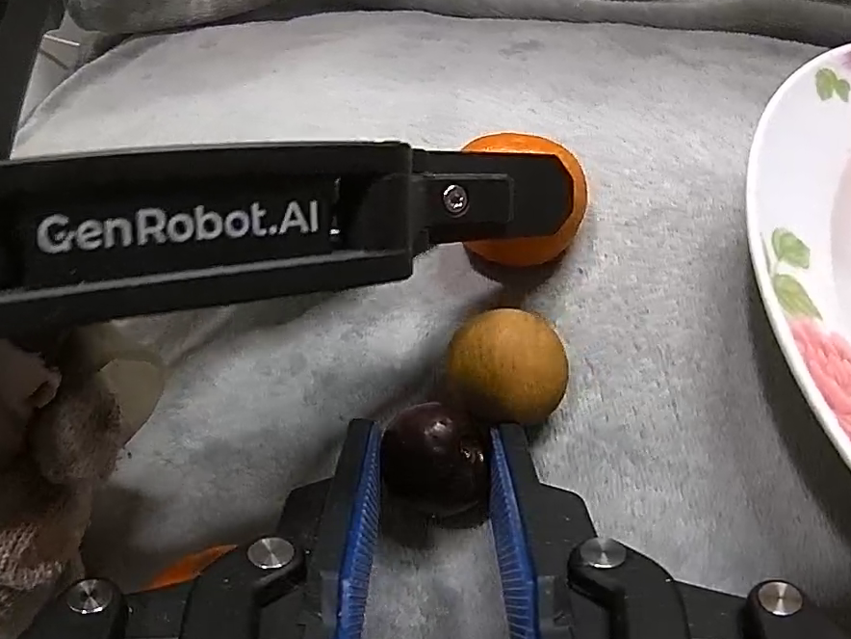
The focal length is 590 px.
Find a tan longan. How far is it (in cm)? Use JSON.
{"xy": [506, 363], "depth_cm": 12.1}
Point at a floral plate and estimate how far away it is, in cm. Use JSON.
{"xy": [848, 414], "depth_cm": 8.6}
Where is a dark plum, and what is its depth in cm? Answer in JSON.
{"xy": [434, 467], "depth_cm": 11.5}
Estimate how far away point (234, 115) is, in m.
0.25
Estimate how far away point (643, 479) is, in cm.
11.8
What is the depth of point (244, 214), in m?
0.07
